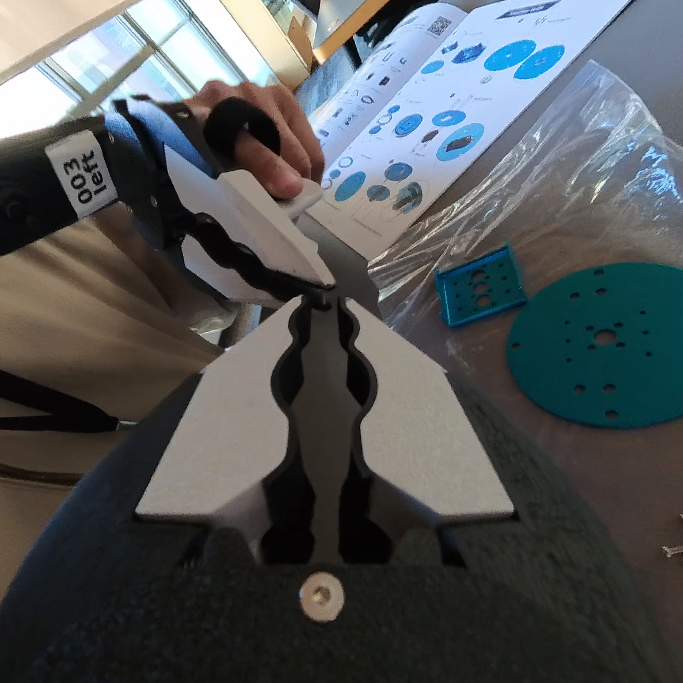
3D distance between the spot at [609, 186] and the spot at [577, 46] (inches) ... 6.5
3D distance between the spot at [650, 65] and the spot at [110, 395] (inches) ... 16.4
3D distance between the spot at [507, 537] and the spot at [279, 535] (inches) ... 6.8
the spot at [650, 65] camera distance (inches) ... 9.1
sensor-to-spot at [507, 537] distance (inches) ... 2.4
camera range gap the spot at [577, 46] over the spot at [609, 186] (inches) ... 3.3
